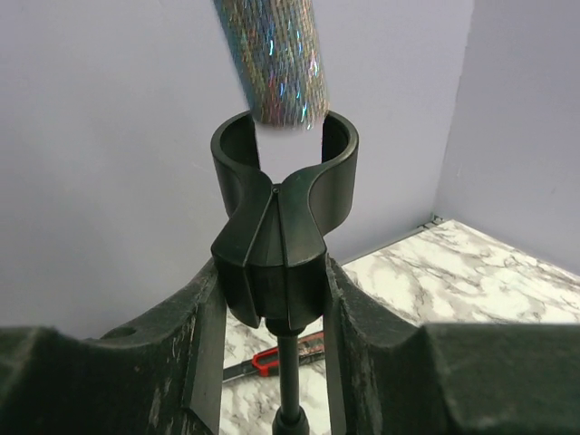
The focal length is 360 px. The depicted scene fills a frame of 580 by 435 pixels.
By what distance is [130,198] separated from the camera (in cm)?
41.9

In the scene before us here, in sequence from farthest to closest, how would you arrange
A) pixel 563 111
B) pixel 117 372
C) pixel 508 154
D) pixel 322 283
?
pixel 508 154, pixel 563 111, pixel 322 283, pixel 117 372

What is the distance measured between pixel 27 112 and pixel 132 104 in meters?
0.095

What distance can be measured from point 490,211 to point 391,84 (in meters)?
0.334

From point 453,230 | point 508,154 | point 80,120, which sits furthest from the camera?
point 453,230

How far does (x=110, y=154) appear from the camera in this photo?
15.28 inches

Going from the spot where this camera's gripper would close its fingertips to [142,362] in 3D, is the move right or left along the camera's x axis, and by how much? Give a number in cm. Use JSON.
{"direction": "left", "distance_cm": 1.6}

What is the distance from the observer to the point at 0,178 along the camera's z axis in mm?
341

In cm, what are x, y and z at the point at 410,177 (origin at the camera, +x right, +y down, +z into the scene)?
(24.0, -8.6, 72.0)

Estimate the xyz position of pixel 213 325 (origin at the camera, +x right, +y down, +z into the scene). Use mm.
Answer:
(-22, 29, 98)

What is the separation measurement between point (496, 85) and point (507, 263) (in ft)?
1.053

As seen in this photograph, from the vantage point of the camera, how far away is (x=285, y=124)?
0.510 feet

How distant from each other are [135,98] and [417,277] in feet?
1.599

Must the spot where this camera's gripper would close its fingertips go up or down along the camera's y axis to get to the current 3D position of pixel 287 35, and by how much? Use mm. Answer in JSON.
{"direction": "up", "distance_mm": 90}

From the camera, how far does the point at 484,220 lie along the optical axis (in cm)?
72.7

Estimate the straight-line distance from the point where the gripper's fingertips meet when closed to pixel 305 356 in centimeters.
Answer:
31.7

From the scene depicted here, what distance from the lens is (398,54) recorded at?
57.2 centimetres

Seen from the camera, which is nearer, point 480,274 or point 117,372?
point 117,372

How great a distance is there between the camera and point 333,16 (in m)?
0.477

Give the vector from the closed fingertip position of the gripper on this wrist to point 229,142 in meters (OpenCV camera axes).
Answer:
(-0.023, -0.055, 0.014)

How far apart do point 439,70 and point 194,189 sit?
0.496 m

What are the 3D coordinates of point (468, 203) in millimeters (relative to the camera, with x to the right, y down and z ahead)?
(371, -34, 743)

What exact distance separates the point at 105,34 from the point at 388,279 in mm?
503

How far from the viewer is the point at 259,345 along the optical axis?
462 mm

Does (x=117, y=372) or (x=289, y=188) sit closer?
(x=117, y=372)

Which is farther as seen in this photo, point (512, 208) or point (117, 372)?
point (512, 208)

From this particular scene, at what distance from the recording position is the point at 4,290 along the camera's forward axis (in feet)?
1.255
